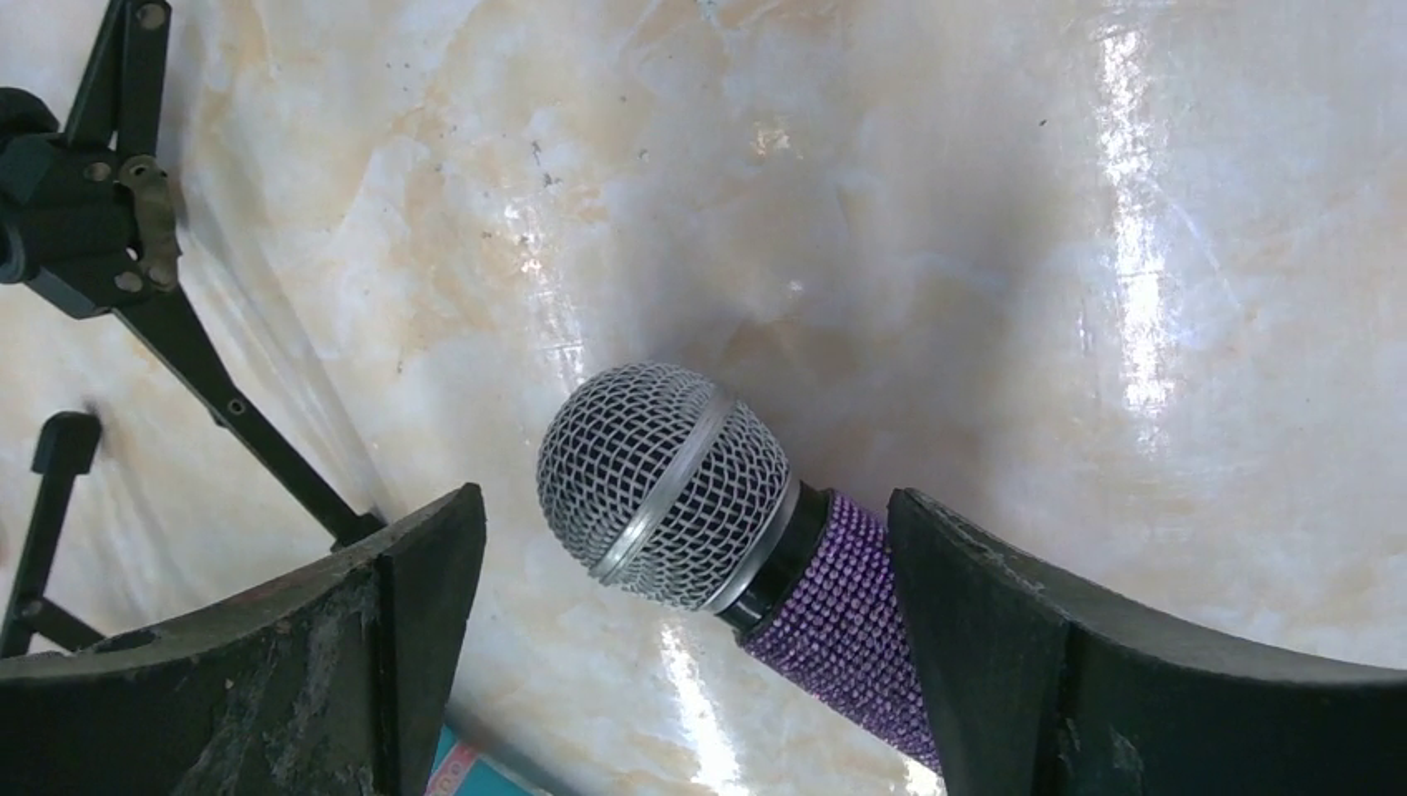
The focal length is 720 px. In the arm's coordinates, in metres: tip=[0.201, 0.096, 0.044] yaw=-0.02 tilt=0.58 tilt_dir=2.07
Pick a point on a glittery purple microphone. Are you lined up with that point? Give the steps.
Glittery purple microphone: pixel (681, 509)
Spot straight below the gripper: (684, 501)
Gap right in the image ≈ 0.004 m
Gap up in the image ≈ 0.005 m
Image right, in the arm's axes = (cos(yaw), sin(yaw)) = (cos(-0.02), sin(-0.02)) = (1.000, -0.020)
Image up, in the arm's axes = (-sin(yaw), cos(yaw)) = (0.020, 1.000)
Move = gap right × image right + gap up × image up = 0.004 × (1.000, -0.020) + 0.005 × (0.020, 1.000) = (0.004, 0.005) m
New position = tip + move = (0.201, 0.096) + (0.004, 0.005) = (0.205, 0.101) m
Distance to move = √(0.004² + 0.005²) = 0.006 m
Lined up (within 0.02 m)? 0.006 < 0.02, so yes
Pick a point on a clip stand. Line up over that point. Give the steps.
Clip stand: pixel (90, 247)
Spot straight below the gripper: (684, 501)
Gap right in the image ≈ -0.150 m
Gap up in the image ≈ 0.045 m
Image right, in the arm's axes = (cos(yaw), sin(yaw)) = (cos(-0.02), sin(-0.02)) = (1.000, -0.020)
Image up, in the arm's axes = (-sin(yaw), cos(yaw)) = (0.020, 1.000)
Move = gap right × image right + gap up × image up = -0.150 × (1.000, -0.020) + 0.045 × (0.020, 1.000) = (-0.149, 0.048) m
New position = tip + move = (0.201, 0.096) + (-0.149, 0.048) = (0.052, 0.144) m
Distance to move = √((-0.149)² + 0.048²) = 0.157 m
Lined up to begin with (within 0.02 m)? 0.157 ≥ 0.02, so no
